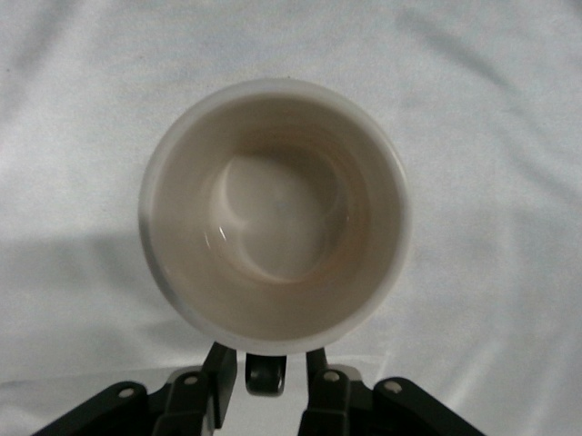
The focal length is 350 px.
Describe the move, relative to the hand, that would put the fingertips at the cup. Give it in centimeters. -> Right 0.2 cm / up 6.1 cm / forward 2.6 cm
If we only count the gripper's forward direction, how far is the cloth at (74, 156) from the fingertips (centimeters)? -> 5.6 cm
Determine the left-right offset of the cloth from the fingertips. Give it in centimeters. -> Left 11.9 cm
